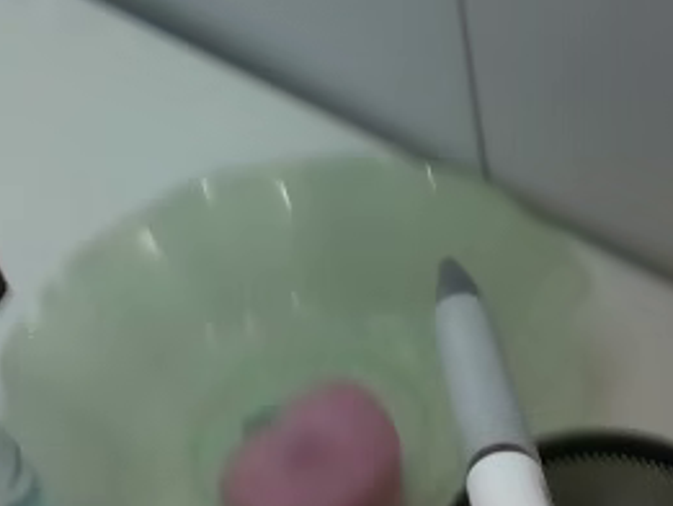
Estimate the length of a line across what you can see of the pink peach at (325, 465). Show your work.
True size ≈ 6.1 cm
Edge pixels: (225, 465), (403, 465)
Apparent size = 403 - 225 = 178 px
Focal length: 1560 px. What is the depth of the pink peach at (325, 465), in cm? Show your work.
Depth = focal length · true size / apparent size = 1560 · 6.1 / 178 = 53.5 cm
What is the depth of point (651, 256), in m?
0.634
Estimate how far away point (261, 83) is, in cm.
81.7
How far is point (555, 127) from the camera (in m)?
0.644
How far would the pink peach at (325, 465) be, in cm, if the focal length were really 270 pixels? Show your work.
Depth = focal length · true size / apparent size = 270 · 6.1 / 178 = 9.3 cm
